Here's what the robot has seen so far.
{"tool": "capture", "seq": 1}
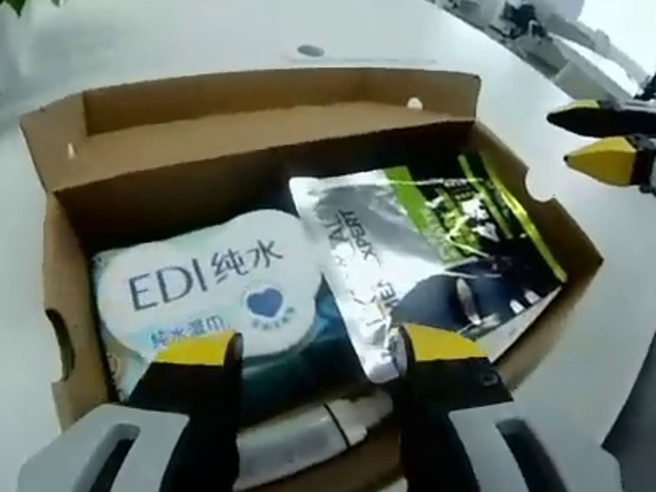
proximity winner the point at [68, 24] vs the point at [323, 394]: point at [323, 394]
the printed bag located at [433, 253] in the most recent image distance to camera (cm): 17.9
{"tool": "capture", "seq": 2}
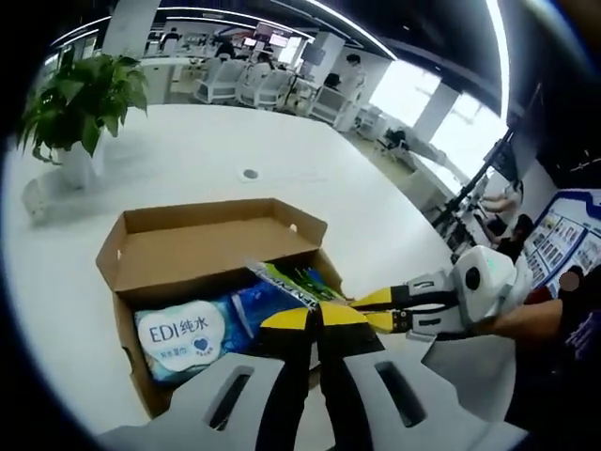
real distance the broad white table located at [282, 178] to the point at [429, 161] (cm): 274.6
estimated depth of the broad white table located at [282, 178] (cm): 54.5
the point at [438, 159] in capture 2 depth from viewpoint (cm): 343.9
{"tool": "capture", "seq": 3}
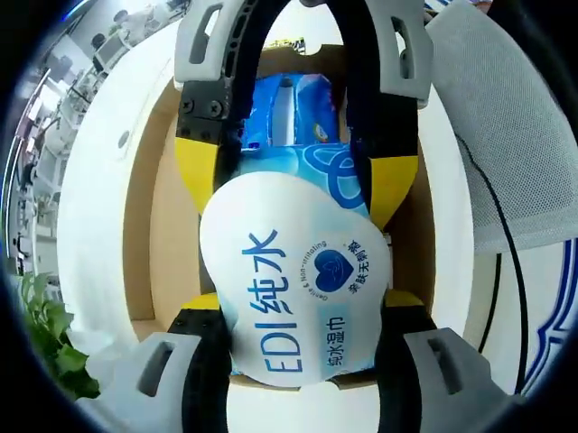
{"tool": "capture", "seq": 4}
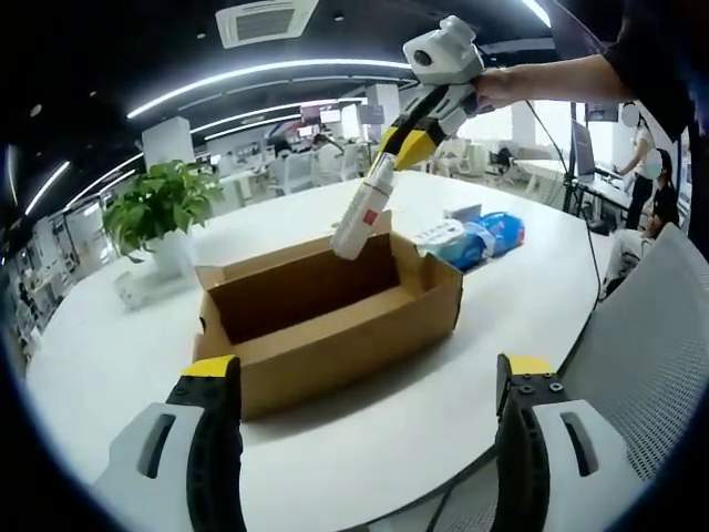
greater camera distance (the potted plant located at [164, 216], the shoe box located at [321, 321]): potted plant
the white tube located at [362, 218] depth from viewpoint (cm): 24.1
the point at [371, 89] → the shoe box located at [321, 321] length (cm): 708.3
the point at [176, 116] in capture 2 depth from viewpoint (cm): 58.1
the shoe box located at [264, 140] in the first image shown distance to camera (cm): 17.7
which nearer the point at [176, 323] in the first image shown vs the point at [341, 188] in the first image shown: point at [176, 323] in the first image shown
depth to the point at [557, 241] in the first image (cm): 20.4
